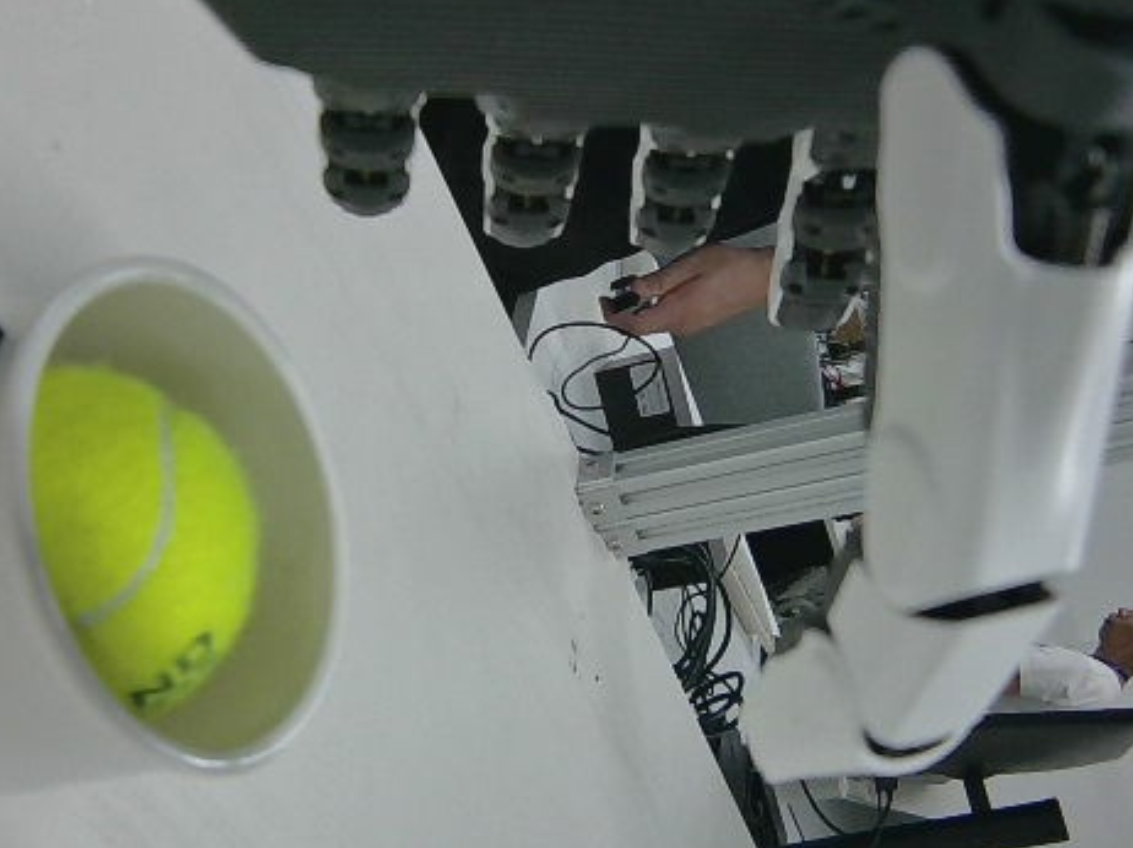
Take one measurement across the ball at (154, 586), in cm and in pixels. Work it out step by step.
Physical span ≈ 6.3 cm
Edge pixels: (128, 376), (170, 714)
Apparent span = √((170 - 128)² + (714 - 376)²) = 341 px
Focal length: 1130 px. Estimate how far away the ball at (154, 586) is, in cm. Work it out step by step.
Depth = focal length · physical span / apparent span = 1130 · 6.3 / 341 = 20.9 cm
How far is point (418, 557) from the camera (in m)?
0.48
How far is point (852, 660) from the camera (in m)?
0.11
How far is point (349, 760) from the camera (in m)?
0.40
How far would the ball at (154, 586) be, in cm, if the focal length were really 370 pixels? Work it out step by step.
Depth = focal length · physical span / apparent span = 370 · 6.3 / 341 = 6.8 cm
